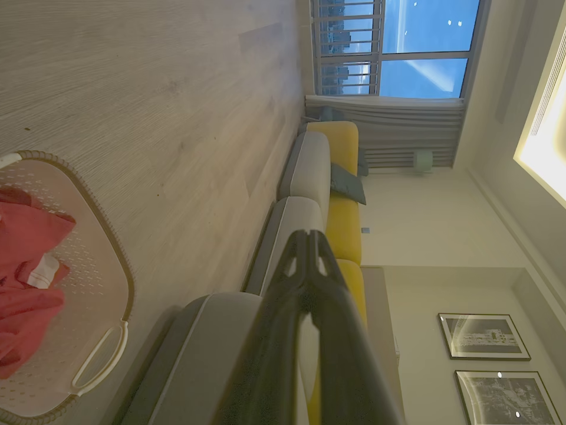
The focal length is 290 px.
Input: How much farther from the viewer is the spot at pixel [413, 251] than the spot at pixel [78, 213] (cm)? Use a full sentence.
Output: The additional distance from the camera to the spot at pixel [413, 251], beyond the spot at pixel [78, 213], is 236 cm.
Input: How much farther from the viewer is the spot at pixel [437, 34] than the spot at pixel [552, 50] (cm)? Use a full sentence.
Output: The additional distance from the camera to the spot at pixel [437, 34], beyond the spot at pixel [552, 50], is 83 cm.
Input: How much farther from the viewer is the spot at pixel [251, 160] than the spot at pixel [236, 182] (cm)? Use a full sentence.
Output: The additional distance from the camera to the spot at pixel [251, 160], beyond the spot at pixel [236, 182], is 24 cm.
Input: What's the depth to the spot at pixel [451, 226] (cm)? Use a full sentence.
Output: The z-distance from the camera to the spot at pixel [451, 226] is 301 cm.
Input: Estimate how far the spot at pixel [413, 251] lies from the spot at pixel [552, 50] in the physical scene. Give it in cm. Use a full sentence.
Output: The vector from the spot at pixel [552, 50] to the spot at pixel [413, 251] has a length of 249 cm.
